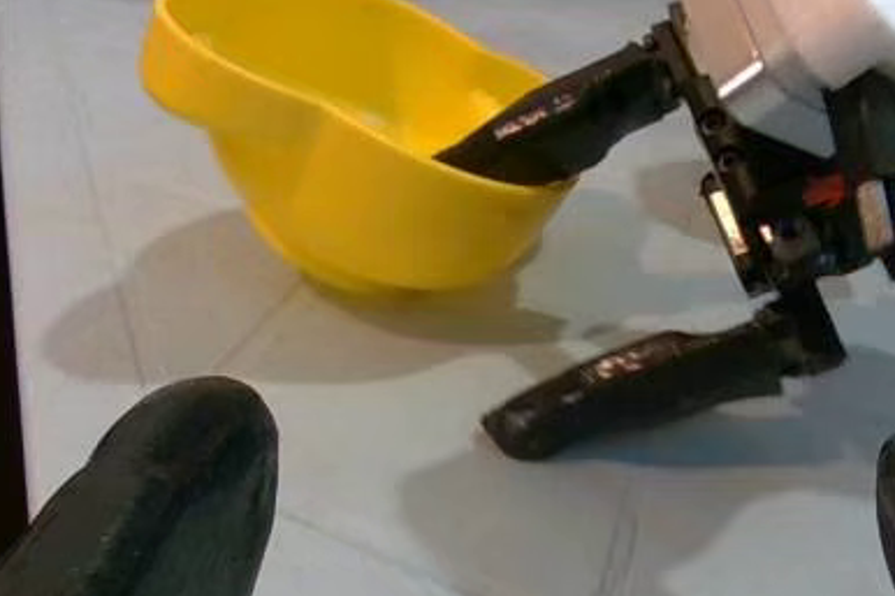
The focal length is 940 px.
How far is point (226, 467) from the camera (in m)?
0.09
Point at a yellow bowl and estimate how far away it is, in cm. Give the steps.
Position in the image: (379, 209)
Edge pixels: (152, 26), (537, 235)
Apparent span = sqrt((537 - 152)**2 + (235 - 26)**2) = 438 px
Actual span ~ 10.5 cm
Depth = focal length * actual span / apparent span = 940 * 10.5 / 438 = 22.5 cm
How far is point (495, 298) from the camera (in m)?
0.28
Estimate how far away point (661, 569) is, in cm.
19.6
